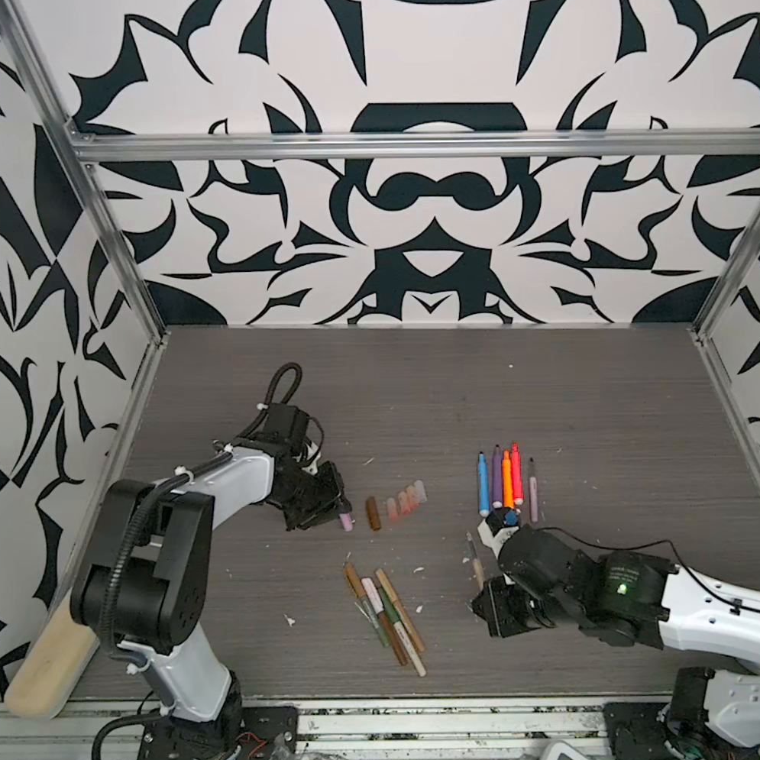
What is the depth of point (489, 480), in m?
0.99
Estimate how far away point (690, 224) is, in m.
1.09
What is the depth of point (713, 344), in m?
1.27
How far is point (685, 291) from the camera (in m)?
1.21
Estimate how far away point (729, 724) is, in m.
0.61
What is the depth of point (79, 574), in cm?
48.3
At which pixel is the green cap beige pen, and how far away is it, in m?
(403, 634), 0.830 m
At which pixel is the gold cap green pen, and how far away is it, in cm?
(353, 579), 88.4 cm
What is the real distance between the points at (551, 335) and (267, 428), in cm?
69.5
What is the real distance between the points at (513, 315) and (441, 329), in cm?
16.2
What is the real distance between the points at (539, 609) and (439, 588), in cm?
27.4
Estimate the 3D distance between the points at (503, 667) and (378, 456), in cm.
39.2
